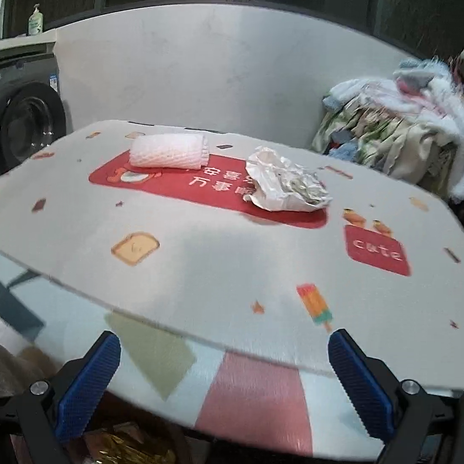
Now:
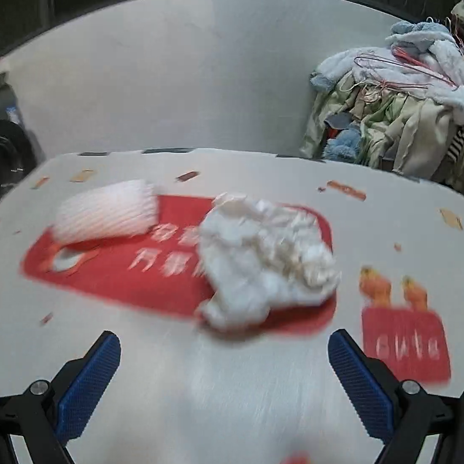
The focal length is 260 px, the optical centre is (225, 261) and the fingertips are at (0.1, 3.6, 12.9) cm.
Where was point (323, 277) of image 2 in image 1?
[319, 198]
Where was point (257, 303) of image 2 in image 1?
[281, 198]
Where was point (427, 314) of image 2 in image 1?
[391, 239]
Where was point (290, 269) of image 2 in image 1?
[300, 189]
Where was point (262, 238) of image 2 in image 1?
[283, 174]
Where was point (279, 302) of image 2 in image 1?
[294, 202]
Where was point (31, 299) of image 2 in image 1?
[102, 195]
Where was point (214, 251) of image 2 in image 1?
[256, 170]
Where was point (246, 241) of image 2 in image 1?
[274, 170]
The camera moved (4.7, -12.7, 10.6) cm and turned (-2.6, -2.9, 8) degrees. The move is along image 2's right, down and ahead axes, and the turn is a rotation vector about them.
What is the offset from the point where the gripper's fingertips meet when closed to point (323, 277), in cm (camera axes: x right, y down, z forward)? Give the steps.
Match in image 1: (319, 198)
Lens distortion: too large to triangulate
Depth by eye ≈ 19.3 cm
Right of the camera ≈ 7.7 cm
Down from the camera ≈ 1.3 cm
From the fingertips = (right, down, depth) - fingertips = (7.7, 1.3, 19.3) - (0.1, 3.6, 12.9) = (7.6, -2.3, 6.4) cm
Between the fingers? no
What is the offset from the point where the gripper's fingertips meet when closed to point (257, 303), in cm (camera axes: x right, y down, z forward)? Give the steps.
Match in image 1: (281, 198)
Lens distortion: small
With the camera's turn undone = (281, 198) rotated by (2.6, 2.9, -8) degrees = (285, 176)
Parallax in y = 176 - 303 = -127 px
Pixels from centre = 176 - 261 = -85 px
Depth = (focal length × move down - pixels from centre × move ahead) / parallax = (260 × (-12.7) - (-85) × 10.6) / (-127) = (-3302 - (-901)) / (-127) = -2401 / (-127) = 18.9 cm
Right of the camera = (x - centre x) × depth / focal length = (257 - 225) × 18.9 / 260 = 2.3 cm
Down from the camera = (y - centre y) × depth / focal length = (303 - 261) × 18.9 / 260 = 3.1 cm
From the fingertips = (right, down, depth) - fingertips = (2.3, 3.1, 18.9) - (0.1, 3.6, 12.9) = (2.2, -0.5, 6.0) cm
Between the fingers? no
